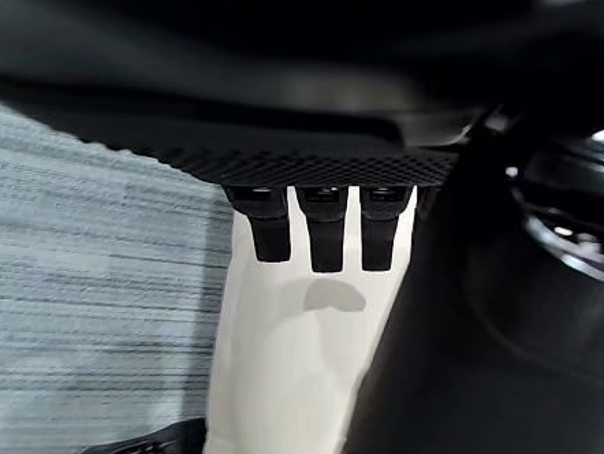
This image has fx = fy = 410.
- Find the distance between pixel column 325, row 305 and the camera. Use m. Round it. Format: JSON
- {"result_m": 0.29}
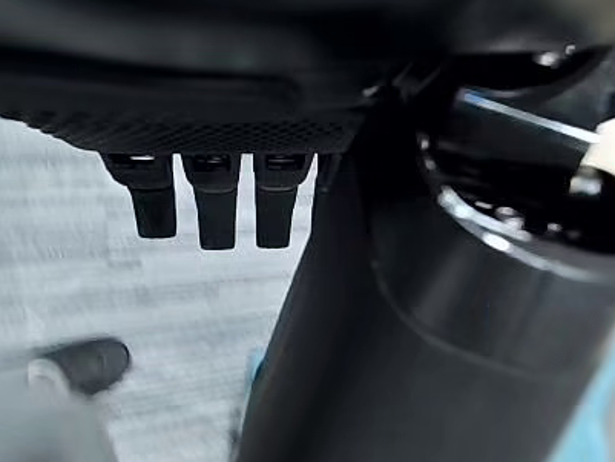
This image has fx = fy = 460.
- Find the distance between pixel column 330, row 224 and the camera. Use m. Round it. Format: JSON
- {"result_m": 0.08}
